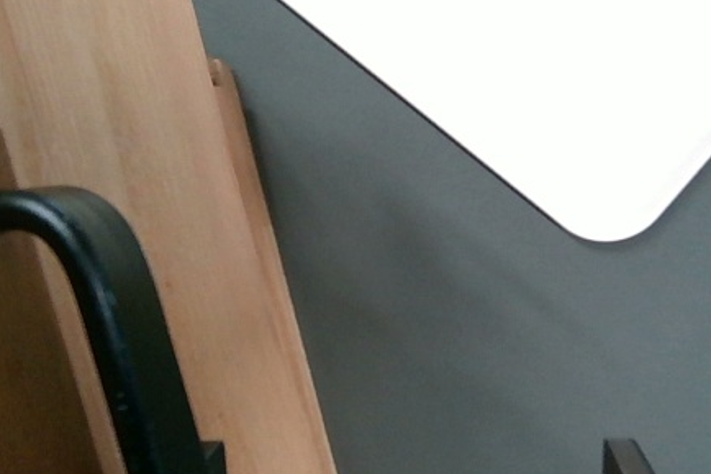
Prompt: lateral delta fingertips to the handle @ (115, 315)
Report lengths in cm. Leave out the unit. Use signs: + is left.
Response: 5

